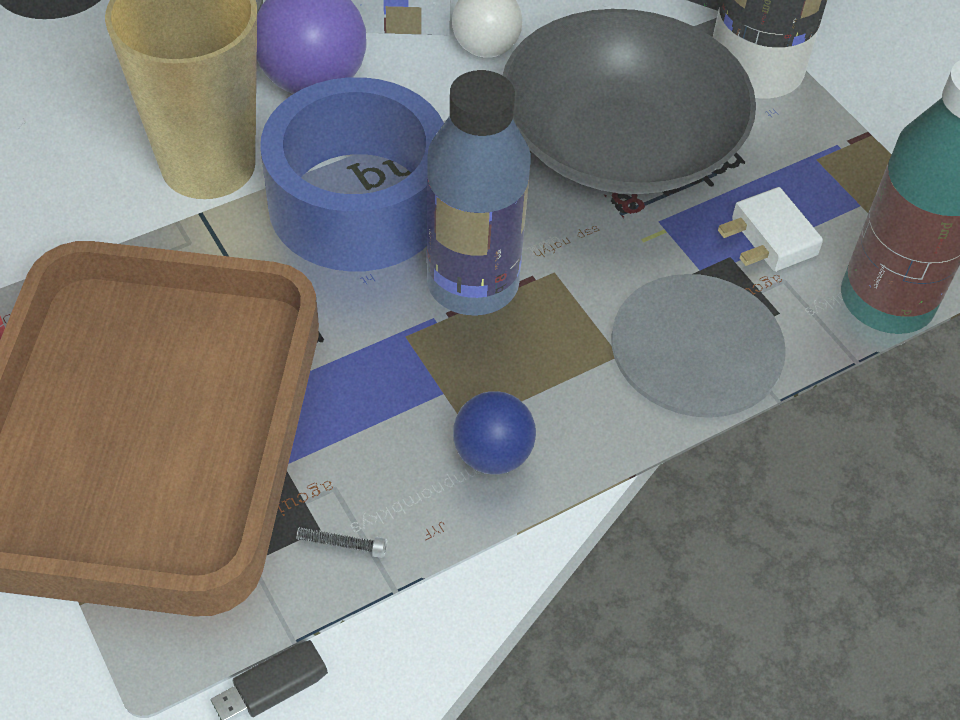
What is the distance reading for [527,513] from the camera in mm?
656

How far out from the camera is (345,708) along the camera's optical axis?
1.964 feet

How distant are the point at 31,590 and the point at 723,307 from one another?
37.3cm

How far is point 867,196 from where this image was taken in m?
0.787

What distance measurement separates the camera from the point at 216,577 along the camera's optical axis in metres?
0.603

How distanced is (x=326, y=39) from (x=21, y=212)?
195mm

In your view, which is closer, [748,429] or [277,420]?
[277,420]

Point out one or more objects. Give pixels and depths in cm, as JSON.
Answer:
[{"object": "bolt", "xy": [344, 541], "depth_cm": 63.7}, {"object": "ball", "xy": [309, 41], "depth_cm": 77.1}]

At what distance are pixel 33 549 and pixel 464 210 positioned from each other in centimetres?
25.5

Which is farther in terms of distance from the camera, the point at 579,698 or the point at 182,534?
the point at 579,698

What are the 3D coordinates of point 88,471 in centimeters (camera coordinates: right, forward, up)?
(-18.7, 65.8, -5.3)

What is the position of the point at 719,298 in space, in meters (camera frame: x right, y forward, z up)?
(0.128, 0.733, 0.033)

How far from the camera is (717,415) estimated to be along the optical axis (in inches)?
27.24

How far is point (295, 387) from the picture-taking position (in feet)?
2.179

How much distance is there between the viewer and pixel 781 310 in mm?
735

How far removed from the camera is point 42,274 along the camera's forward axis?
27.54 inches

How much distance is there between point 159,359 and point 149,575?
0.136 meters

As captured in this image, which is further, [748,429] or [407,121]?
[748,429]
